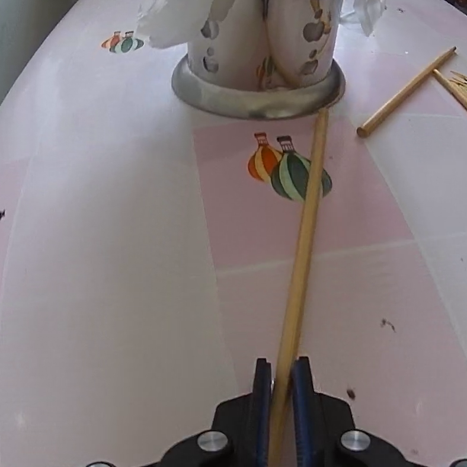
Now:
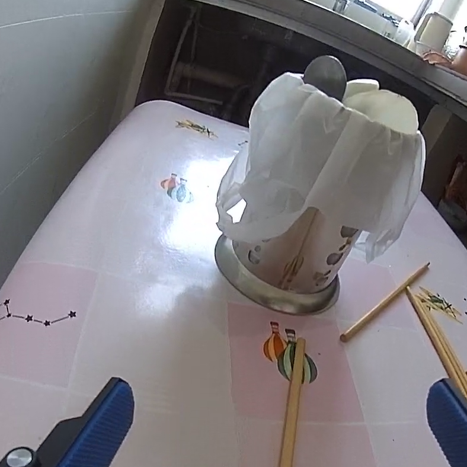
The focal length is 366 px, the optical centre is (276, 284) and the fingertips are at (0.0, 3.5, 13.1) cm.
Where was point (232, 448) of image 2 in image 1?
[212, 318]
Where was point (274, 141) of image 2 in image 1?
out of view
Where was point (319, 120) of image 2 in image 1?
out of view
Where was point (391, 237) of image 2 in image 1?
out of view
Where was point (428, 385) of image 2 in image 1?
out of view
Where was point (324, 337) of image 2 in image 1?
[334, 136]
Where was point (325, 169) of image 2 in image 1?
out of view
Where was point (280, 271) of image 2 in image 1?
[251, 72]
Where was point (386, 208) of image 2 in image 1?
out of view
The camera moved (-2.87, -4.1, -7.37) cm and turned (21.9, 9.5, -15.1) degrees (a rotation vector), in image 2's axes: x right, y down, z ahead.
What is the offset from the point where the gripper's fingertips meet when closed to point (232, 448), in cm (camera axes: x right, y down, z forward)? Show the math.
Same point in image 1: (212, 318)
Lens distortion: large, but it mostly cancels out here
Corrected for the turn = (212, 318) rotated by (-21.9, -9.5, 15.1) degrees = (108, 445)
Disparity in x = 108 − 232 = -124 px
Pixels from centre = 108 − 276 = -168 px
Depth = (focal length × move right − pixels from centre × move ahead) ÷ disparity = (366 × (-2.87) − (-168) × (-7.37)) ÷ (-124) = (-1050.42 − 1238.16) ÷ (-124) = -2288.58 ÷ (-124) = 18.5 cm
Right of the camera ≈ -2.4 cm
Down from the camera ≈ 8.9 cm
Offset = (right, down, depth) − fingertips = (-2.4, 8.9, 18.5) − (0.0, 3.5, 13.1) = (-2.4, 5.4, 5.4) cm
If I closed now, would that point be between the fingertips? no
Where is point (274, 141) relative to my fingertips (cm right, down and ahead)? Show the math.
Same point in image 1: out of view, so can't triangulate
Depth by eye ≈ 21.4 cm
Right of the camera ≈ -0.1 cm
Down from the camera ≈ -8.8 cm
Offset = (right, down, depth) − fingertips = (-0.1, -8.8, 21.4) − (0.0, 3.5, 13.1) = (-0.1, -12.3, 8.3) cm
If I closed now, would that point be between the fingertips? no
